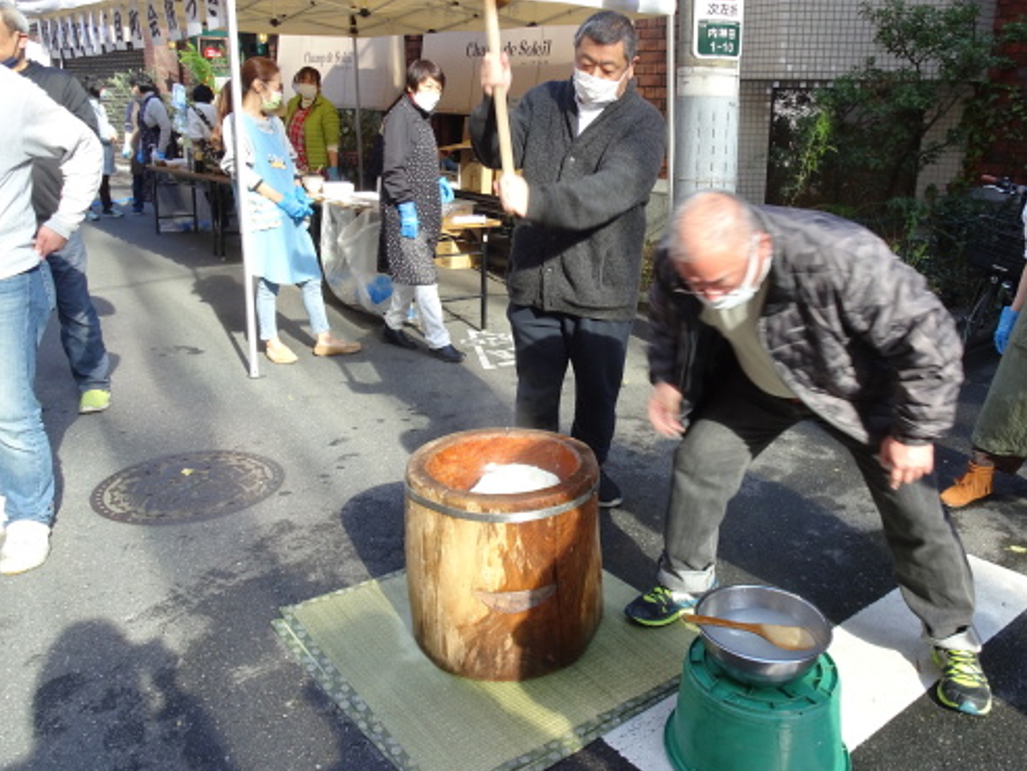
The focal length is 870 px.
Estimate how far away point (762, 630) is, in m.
2.232
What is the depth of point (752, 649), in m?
2.232
